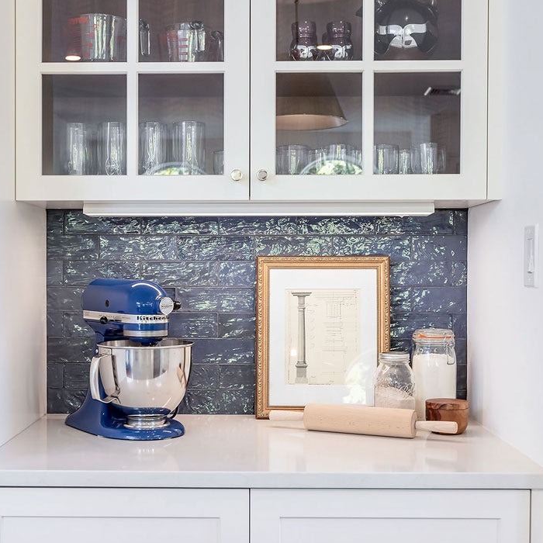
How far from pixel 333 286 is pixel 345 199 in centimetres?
36

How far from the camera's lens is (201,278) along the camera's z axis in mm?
2094

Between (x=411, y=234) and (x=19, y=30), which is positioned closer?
(x=19, y=30)

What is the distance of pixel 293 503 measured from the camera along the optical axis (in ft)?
4.83

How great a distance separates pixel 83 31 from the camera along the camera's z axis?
1.77 meters

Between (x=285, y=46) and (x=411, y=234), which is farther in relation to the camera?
(x=411, y=234)

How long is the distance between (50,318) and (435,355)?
43.8 inches

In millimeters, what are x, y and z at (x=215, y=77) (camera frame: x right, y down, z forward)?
(-140, -482, 1765)

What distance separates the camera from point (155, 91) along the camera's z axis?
177cm

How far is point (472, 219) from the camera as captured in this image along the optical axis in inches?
80.2

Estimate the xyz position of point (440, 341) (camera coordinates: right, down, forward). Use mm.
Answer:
(459, 191, 1933)

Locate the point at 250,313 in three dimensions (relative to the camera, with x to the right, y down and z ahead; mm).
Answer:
(-61, 123, 2093)

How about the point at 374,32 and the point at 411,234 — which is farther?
the point at 411,234

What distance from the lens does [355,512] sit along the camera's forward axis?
1.47m

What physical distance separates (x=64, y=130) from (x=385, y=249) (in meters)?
0.96

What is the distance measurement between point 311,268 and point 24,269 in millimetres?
790

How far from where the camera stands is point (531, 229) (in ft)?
5.09

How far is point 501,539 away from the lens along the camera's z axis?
1477 mm

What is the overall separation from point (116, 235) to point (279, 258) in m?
0.49

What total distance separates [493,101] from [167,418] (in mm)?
1135

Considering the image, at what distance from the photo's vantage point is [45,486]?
1.47 metres
